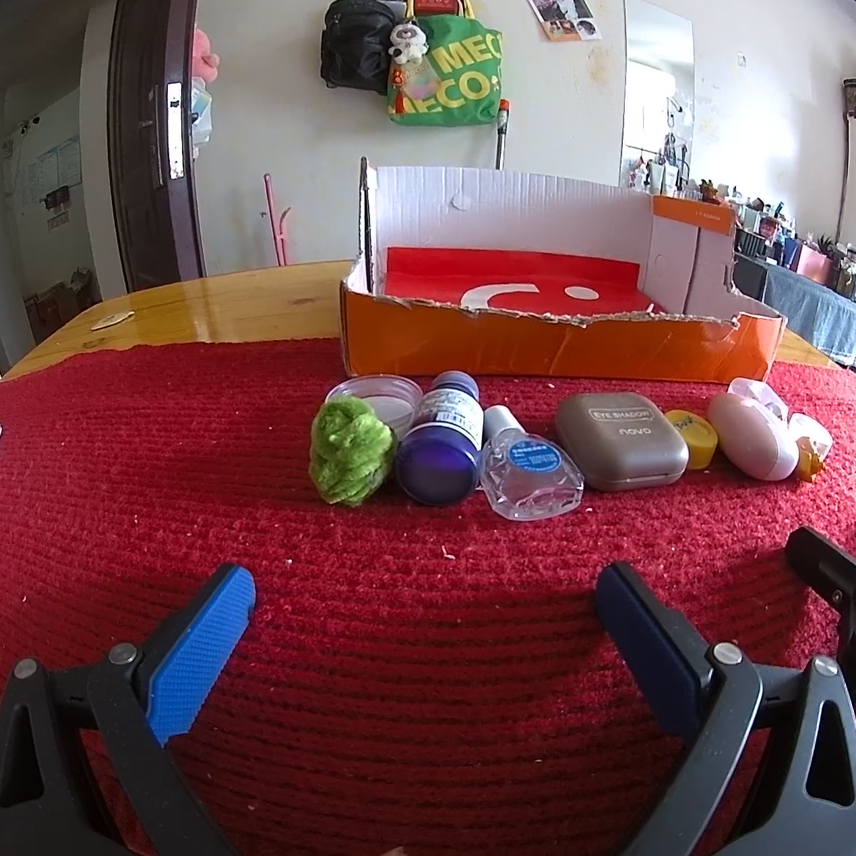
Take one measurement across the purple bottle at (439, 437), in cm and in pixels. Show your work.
Real span ≈ 2.5 cm
Edges: (406, 434), (481, 442)
Span in pixels = √((481 - 406)² + (442 - 434)²) = 75 px
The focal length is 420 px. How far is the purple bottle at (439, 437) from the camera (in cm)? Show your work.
Depth = focal length · real span / span in pixels = 420 · 2.5 / 75 = 14.0 cm
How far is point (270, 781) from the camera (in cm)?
6.8
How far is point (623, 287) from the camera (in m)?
0.353
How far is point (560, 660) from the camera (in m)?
0.097
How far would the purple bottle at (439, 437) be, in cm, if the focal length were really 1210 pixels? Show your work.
Depth = focal length · real span / span in pixels = 1210 · 2.5 / 75 = 40.3 cm
